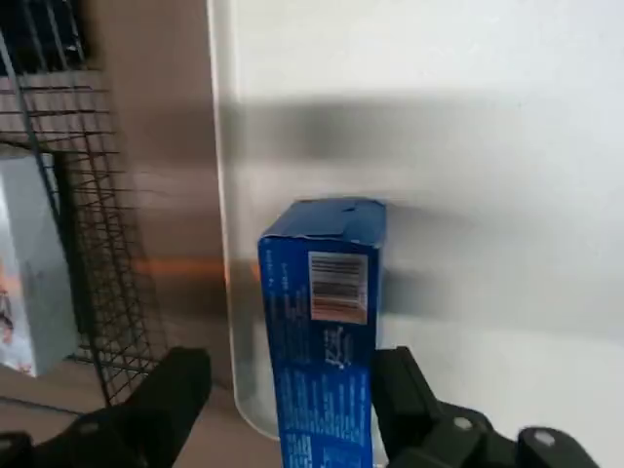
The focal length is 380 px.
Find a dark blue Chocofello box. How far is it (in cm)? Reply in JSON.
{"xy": [319, 253], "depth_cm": 16.2}
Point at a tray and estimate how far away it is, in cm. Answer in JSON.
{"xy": [471, 116], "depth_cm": 18.2}
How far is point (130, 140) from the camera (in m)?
0.241
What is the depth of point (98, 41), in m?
0.221
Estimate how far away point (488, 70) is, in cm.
17.3
